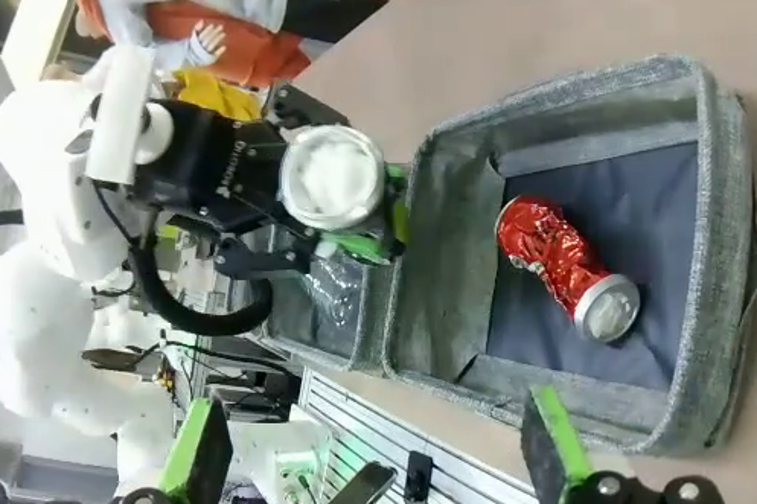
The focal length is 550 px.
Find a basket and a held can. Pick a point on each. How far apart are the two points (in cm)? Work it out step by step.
Basket: pixel (731, 282), depth ≈ 24.2 cm
Held can: pixel (334, 181), depth ≈ 27.8 cm
Gap in the image plane ≈ 21.2 cm
Depth gap = 27.8 - 24.2 = 3.6 cm
Total distance = √(gap in the image plane² + depth gap²) = √(21.2² + 3.6²) = 21.5 cm
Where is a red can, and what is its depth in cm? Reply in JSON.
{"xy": [564, 267], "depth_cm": 36.1}
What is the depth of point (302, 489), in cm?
102.2
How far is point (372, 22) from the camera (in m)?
0.872
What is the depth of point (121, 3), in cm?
110.1
